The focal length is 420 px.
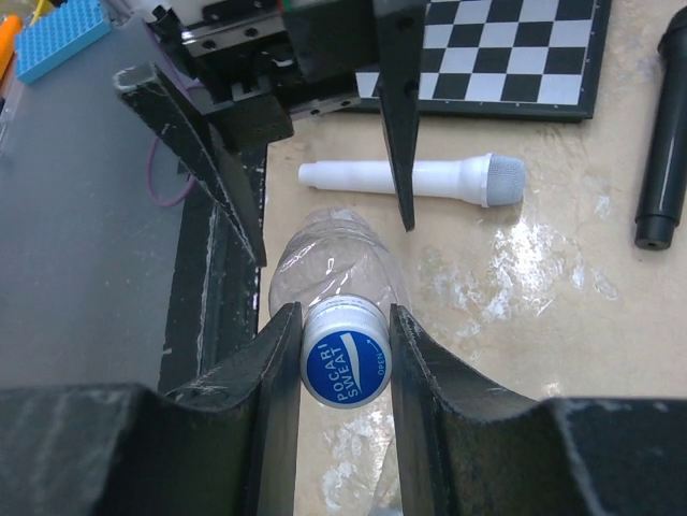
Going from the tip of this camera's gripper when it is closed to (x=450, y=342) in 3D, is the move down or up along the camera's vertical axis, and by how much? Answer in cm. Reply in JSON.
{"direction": "down", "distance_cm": 5.1}

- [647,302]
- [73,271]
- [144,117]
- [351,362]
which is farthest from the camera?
[73,271]

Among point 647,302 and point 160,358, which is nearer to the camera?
point 647,302

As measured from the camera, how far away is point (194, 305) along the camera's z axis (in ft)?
1.532

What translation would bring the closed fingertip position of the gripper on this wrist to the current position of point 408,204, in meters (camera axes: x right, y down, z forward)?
(0.034, -0.052, 0.093)

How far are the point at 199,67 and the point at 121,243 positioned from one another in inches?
15.86

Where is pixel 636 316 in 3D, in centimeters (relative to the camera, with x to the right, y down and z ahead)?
(22.9, 4.2, 33.7)

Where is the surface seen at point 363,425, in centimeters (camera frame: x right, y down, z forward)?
(1.0, 14.2, 37.3)

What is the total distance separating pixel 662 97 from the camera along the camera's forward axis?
1.208 ft

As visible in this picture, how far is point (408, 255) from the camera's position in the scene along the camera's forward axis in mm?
418

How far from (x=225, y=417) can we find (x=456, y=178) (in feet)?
1.197

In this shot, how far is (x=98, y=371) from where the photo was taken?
477 mm

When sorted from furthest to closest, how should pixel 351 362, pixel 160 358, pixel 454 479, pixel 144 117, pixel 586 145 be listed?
pixel 160 358
pixel 586 145
pixel 144 117
pixel 351 362
pixel 454 479

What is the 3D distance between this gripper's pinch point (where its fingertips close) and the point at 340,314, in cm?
1.8

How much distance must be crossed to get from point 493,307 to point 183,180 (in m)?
0.412

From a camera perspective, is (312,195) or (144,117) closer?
(144,117)

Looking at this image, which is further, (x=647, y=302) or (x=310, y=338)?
(x=647, y=302)

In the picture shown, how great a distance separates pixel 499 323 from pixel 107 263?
0.473m

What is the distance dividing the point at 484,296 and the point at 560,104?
200 millimetres

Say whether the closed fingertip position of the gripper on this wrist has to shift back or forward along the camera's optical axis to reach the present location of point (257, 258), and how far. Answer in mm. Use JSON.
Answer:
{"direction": "forward", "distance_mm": 104}

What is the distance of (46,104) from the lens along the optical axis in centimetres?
71.5

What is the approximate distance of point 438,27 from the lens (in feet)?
1.589

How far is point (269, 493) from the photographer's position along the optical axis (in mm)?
83

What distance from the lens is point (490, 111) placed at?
0.423 metres

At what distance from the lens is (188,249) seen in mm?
499

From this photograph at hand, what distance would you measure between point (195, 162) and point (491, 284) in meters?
0.274

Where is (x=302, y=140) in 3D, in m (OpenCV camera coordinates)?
(-0.061, -0.151, 0.515)
